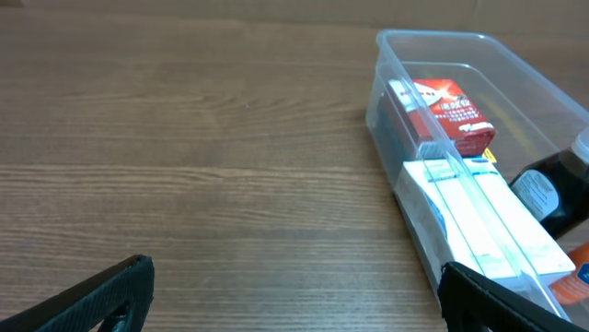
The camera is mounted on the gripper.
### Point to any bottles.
552,195

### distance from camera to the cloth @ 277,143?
The camera can't see the cloth from here.

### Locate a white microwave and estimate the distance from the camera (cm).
I can't find the white microwave in this picture.

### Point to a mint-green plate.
I can't spot any mint-green plate.

